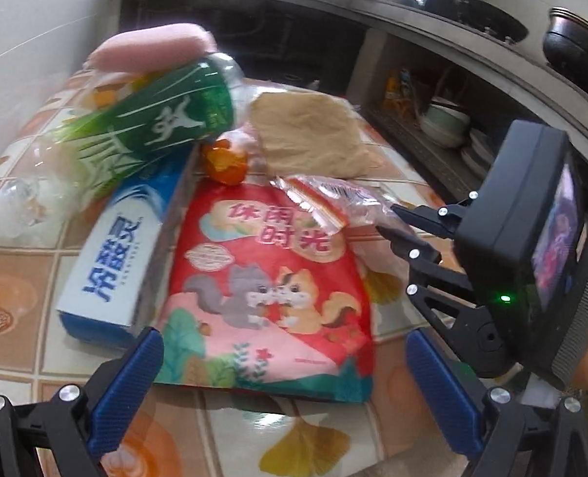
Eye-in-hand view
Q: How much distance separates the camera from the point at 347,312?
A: From the lens, the point at 347,312 is about 18.1 centimeters away.
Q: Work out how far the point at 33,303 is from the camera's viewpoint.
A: The point at 33,303 appears at a camera distance of 14.0 centimeters.
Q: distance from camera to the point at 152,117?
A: The camera is separated from the point at 152,117 by 18.4 centimeters.
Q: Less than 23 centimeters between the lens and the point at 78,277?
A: yes
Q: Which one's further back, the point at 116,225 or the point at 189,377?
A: Of the point at 116,225 and the point at 189,377, the more distant from the viewpoint is the point at 116,225.
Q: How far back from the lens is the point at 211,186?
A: Relative to the camera, the point at 211,186 sits at a depth of 26.2 centimeters.
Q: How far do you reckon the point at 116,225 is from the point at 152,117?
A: Taking depth into account, the point at 116,225 and the point at 152,117 are 8.1 centimeters apart.
